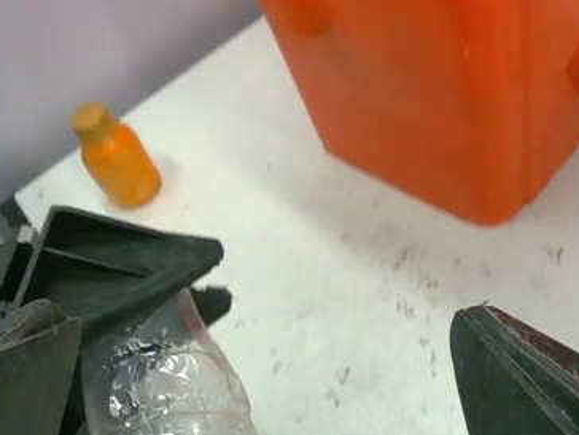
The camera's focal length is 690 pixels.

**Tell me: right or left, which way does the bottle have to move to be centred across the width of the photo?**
right

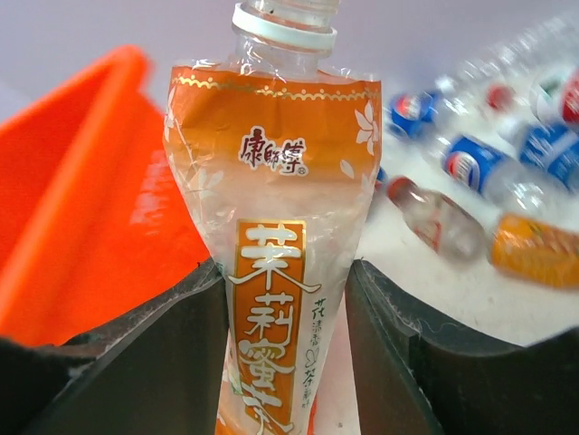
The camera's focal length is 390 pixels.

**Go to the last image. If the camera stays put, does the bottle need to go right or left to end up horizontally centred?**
left

